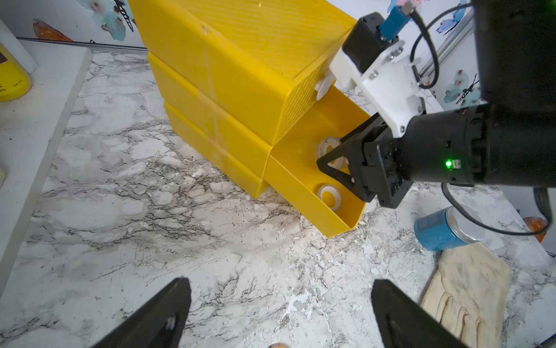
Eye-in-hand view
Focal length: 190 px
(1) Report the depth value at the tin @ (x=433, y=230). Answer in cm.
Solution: approx. 36.2 cm
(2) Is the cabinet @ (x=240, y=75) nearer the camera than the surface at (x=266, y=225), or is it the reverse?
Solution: the cabinet @ (x=240, y=75)
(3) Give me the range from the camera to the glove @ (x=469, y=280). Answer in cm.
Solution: approx. 36.8 cm
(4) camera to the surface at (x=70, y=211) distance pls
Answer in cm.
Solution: approx. 28.1 cm
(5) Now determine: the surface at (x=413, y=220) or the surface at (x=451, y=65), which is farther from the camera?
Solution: the surface at (x=451, y=65)
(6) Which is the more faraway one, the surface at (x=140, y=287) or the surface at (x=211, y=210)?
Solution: the surface at (x=211, y=210)
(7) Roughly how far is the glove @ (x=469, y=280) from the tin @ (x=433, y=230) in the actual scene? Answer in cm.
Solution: approx. 11.7 cm
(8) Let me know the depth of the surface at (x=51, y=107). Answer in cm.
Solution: approx. 33.1 cm
